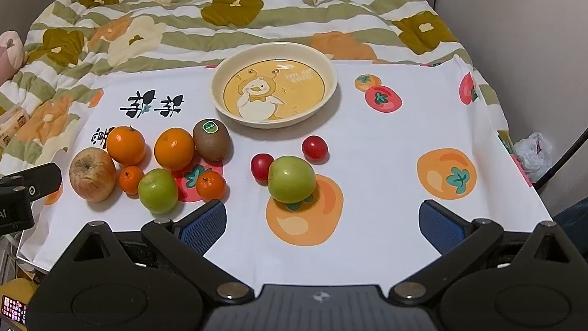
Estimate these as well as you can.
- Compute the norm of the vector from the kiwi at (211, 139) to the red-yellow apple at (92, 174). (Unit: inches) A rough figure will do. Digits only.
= 7
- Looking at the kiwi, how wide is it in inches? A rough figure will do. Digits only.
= 2
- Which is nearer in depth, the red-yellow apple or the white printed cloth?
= red-yellow apple
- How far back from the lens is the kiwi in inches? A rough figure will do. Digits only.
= 15
